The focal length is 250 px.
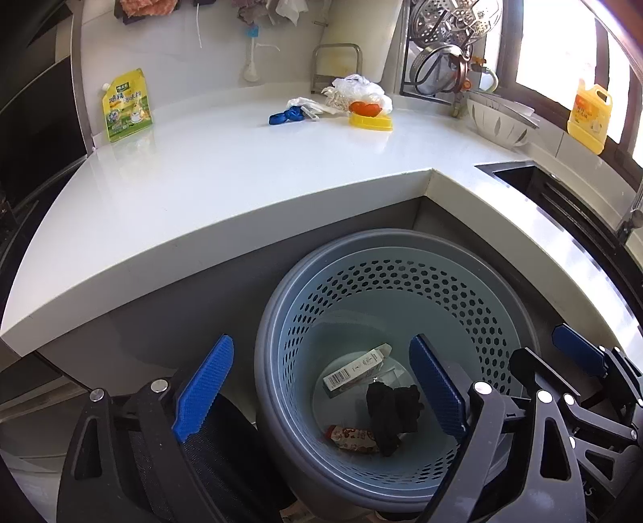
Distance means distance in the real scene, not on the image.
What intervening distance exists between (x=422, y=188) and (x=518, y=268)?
0.455 feet

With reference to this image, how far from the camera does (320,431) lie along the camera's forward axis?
1.048ft

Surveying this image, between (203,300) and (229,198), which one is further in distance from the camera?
(203,300)

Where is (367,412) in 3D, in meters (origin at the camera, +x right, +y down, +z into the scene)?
(0.073, 0.227, 0.341)

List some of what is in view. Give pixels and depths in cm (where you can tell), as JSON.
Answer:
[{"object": "white countertop", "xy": [225, 177], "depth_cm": 19.6}, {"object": "yellow dish", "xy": [370, 121], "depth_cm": 32.3}, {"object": "grey perforated bin", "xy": [386, 306], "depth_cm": 33.3}, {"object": "crinkled clear plastic bag", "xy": [360, 91]}, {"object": "blue scrap", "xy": [285, 117], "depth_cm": 32.3}]

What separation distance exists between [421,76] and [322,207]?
0.537m

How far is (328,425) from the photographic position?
32.8 cm

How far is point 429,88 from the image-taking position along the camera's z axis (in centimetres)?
49.9

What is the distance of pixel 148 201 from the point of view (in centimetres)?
17.2

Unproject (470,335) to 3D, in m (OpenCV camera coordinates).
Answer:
(0.190, 0.085, 0.267)

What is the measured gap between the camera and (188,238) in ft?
0.479

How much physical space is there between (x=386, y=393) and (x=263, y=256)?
26.8 centimetres

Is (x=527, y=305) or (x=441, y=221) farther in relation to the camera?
(x=441, y=221)

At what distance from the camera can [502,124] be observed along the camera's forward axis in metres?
0.376

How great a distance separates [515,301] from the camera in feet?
0.651

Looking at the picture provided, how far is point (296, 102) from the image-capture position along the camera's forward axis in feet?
1.120

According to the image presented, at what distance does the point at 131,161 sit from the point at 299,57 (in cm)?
58.3

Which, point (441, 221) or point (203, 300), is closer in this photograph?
point (203, 300)
